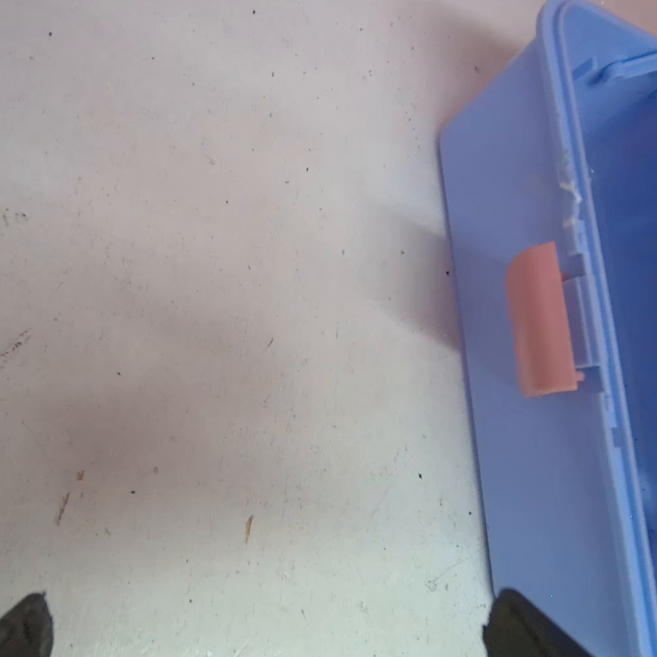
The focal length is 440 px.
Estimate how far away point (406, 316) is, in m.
0.219
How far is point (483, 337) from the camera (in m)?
0.215
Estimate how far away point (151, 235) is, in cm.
17.6
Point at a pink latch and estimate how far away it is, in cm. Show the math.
Location: (533, 275)
Edge pixels: (524, 251), (553, 392)
Size in pixels = √((553 - 524)² + (392 - 251)²) = 144 px
Physical size ≈ 4.7 cm
Distance = focal length × physical size / size in pixels = 440 × 4.7 / 144 = 14.4 cm
